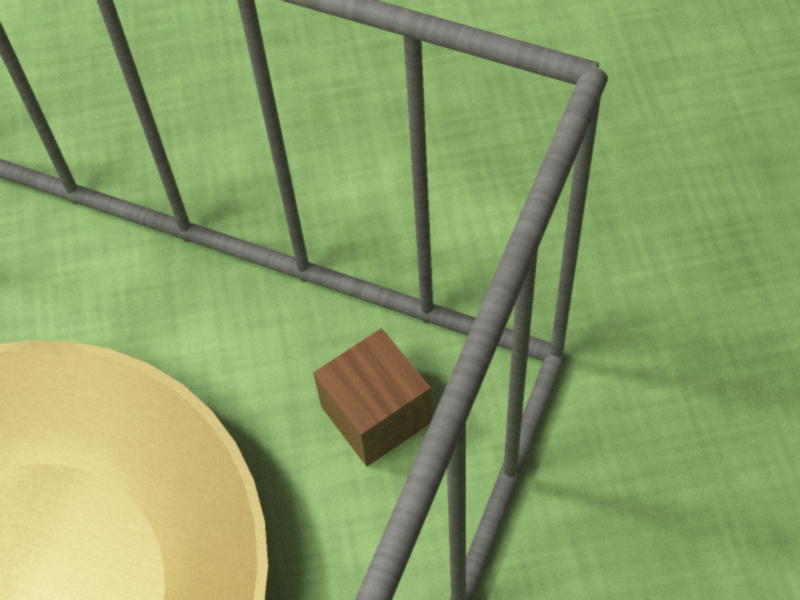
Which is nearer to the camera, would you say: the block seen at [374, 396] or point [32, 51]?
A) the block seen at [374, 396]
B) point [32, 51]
A) the block seen at [374, 396]
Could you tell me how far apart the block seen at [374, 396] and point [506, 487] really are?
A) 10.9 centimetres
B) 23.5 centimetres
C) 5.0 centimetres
C) 5.0 centimetres
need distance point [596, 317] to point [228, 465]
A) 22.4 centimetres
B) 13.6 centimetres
B) 13.6 centimetres
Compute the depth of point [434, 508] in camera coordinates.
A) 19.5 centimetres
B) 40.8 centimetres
B) 40.8 centimetres
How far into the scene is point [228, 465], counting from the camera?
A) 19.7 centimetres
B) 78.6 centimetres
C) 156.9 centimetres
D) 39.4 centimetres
D) 39.4 centimetres
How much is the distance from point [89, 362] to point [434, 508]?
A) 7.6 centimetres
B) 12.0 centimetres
B) 12.0 centimetres
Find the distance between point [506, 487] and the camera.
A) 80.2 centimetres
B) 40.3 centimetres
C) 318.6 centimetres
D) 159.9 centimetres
B) 40.3 centimetres
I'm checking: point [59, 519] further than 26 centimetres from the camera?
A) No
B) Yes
B) Yes
